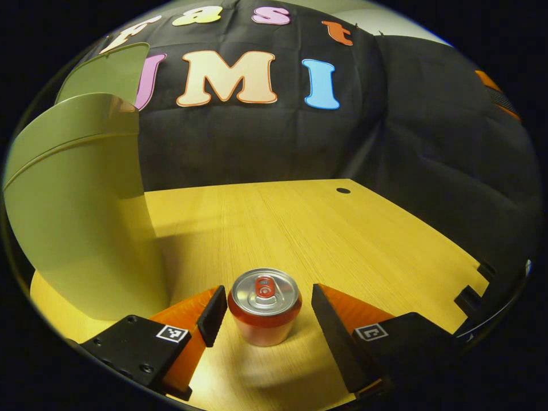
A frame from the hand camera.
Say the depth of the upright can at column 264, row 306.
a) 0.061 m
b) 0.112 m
b)
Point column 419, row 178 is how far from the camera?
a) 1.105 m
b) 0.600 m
b)
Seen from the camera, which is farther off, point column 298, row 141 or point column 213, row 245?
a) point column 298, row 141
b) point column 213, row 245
a)
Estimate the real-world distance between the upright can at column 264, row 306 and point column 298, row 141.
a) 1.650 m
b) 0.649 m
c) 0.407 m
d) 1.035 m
b)
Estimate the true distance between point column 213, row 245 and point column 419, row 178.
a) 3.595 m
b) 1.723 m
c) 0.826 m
c)
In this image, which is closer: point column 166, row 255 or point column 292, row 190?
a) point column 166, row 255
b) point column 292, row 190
a)
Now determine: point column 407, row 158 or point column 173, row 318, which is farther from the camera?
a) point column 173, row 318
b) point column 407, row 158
b)
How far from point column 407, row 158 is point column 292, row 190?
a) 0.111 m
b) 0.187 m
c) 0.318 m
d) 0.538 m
d)
